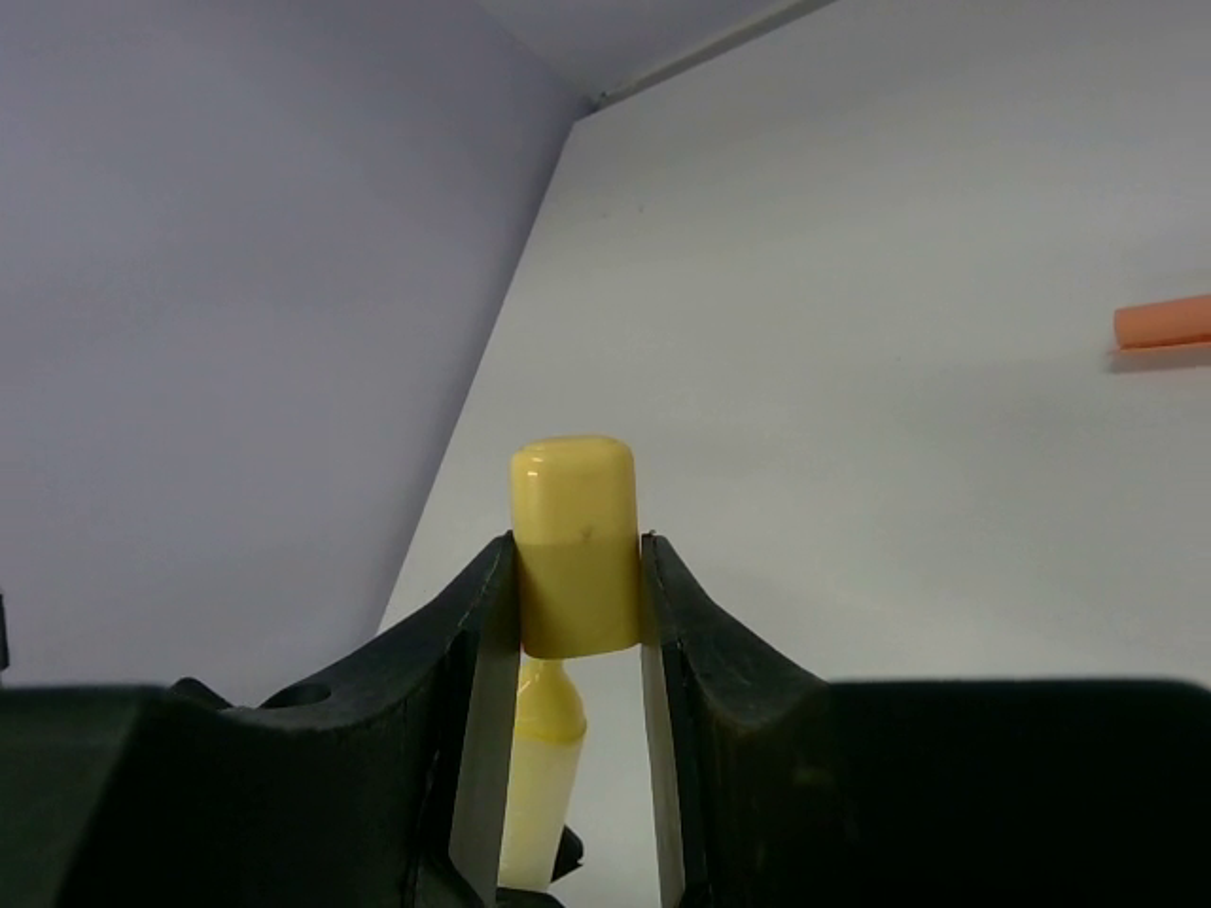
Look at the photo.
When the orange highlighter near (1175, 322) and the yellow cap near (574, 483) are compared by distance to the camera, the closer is the yellow cap.
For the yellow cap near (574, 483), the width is 2.2 centimetres.
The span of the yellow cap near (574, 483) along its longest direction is 4.0 centimetres.
